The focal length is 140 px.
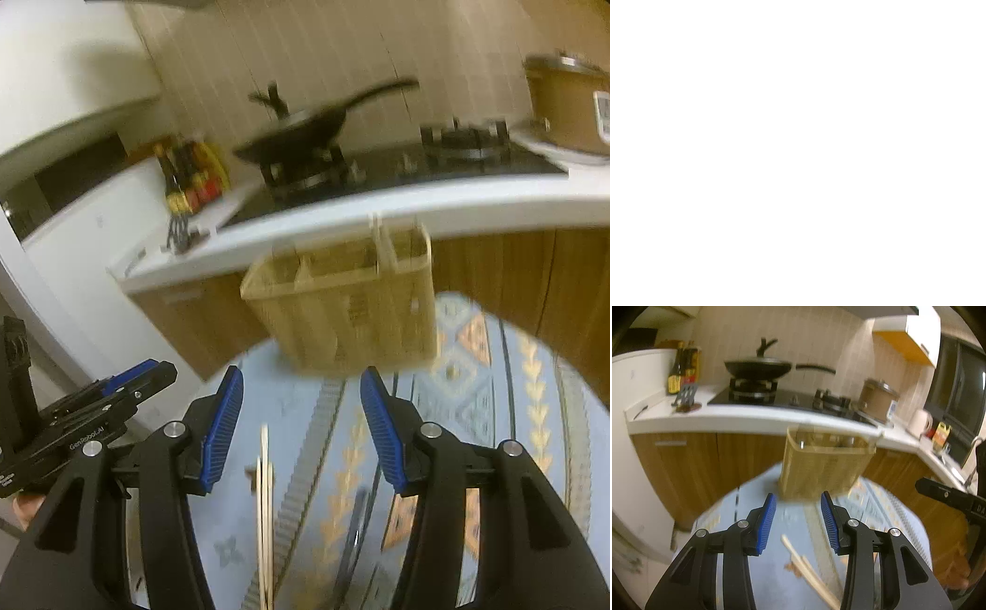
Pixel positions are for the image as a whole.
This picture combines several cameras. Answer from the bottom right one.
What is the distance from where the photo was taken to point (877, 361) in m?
0.839

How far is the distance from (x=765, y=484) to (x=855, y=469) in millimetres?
210

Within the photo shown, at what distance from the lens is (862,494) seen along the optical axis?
0.373 metres

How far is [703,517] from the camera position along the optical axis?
0.235m

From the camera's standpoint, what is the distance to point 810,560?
0.211 metres

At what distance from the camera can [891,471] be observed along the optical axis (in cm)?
75.6

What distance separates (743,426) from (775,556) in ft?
1.058

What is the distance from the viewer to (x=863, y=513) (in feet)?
1.045

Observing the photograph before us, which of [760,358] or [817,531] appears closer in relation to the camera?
[817,531]

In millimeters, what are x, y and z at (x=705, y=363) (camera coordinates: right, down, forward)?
(-581, -606, 596)

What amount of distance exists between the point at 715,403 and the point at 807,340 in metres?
0.727

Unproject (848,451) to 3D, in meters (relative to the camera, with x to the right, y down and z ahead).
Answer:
(0.089, -0.017, 0.248)

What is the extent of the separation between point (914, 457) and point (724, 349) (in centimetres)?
136.9

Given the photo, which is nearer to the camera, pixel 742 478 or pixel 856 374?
pixel 742 478

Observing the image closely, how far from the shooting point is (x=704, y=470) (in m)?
0.430

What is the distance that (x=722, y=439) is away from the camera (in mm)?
386

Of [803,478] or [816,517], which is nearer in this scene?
[803,478]
